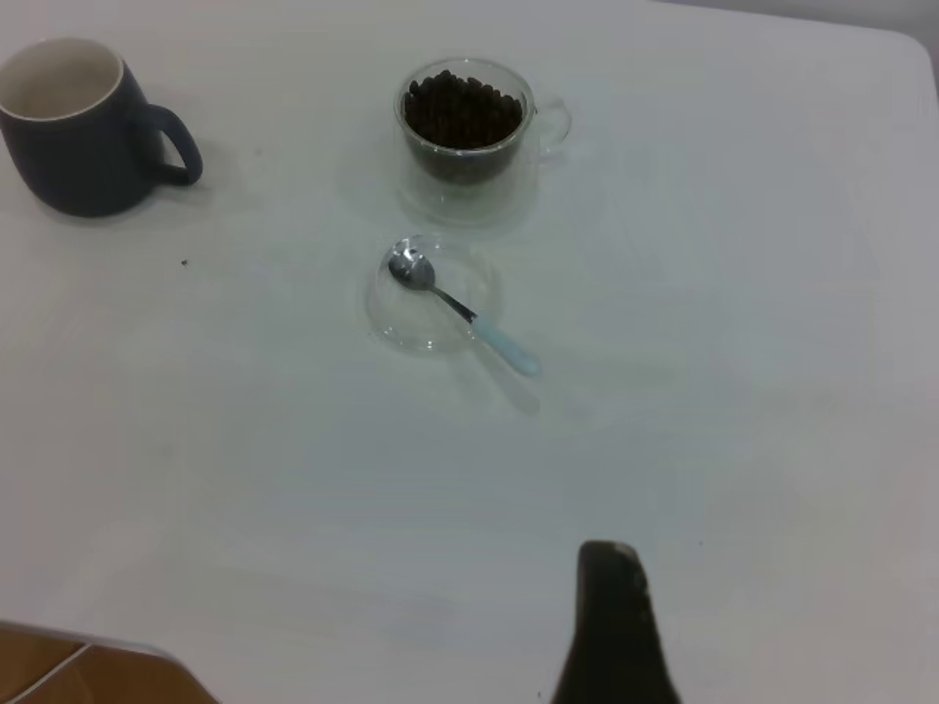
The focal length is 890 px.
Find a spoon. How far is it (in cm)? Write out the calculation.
Pixel: (413, 270)
Edge pixels: (392, 253), (540, 372)
Size in the image = sqrt((540 - 392)^2 + (372 - 253)^2) = 190 px
Actual size: about 12.5 cm
Distance from the camera = focal length * actual size / size in the image = 890 * 12.5 / 190 = 58.6 cm
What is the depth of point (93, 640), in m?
0.450
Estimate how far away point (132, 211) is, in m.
0.589
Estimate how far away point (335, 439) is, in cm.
50.9
